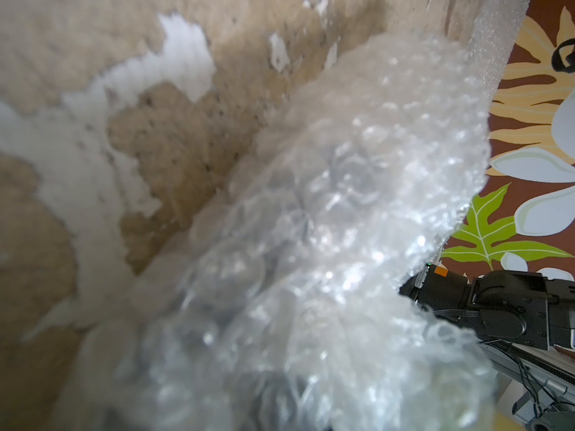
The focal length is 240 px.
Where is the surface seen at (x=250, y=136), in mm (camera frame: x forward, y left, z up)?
(79, 12, 24)

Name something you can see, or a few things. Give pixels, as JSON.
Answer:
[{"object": "wrap", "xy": [313, 242]}]

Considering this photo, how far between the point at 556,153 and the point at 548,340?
1.314 ft

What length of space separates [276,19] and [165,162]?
0.172 feet

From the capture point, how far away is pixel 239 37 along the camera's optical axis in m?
0.07

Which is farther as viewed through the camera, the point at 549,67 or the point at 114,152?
the point at 549,67

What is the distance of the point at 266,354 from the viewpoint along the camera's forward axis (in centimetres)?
5.6

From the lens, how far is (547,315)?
28.5 cm

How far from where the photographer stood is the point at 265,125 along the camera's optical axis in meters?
0.08

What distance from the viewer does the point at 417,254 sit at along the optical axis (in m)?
0.08

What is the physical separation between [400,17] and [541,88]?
0.58 meters

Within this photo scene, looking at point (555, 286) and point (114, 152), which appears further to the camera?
point (555, 286)

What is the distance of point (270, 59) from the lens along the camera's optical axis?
7.5 centimetres

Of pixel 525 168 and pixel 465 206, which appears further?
pixel 525 168

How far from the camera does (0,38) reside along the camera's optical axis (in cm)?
3.7

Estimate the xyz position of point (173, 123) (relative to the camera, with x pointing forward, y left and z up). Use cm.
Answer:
(5.9, 2.8, 2.1)

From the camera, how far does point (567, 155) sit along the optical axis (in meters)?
0.49

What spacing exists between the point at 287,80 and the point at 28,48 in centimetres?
6.4
